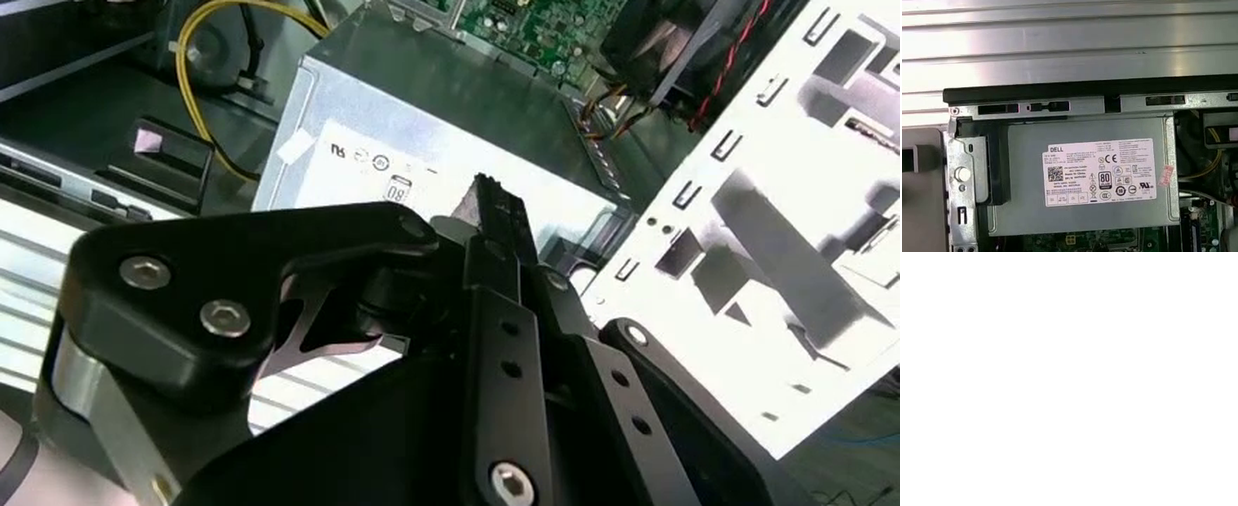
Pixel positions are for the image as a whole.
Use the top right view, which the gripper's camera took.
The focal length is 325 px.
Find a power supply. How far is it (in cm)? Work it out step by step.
Pixel: (1088, 176)
Opposite edges: (1010, 179), (1171, 169)
Apparent span = sqrt((1171 - 1010)**2 + (179 - 169)**2) = 161 px
Real span ~ 11.2 cm
Distance = focal length * real span / apparent span = 325 * 11.2 / 161 = 22.6 cm
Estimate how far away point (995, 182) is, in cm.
21.2
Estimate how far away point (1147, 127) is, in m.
0.225
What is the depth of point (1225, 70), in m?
0.389
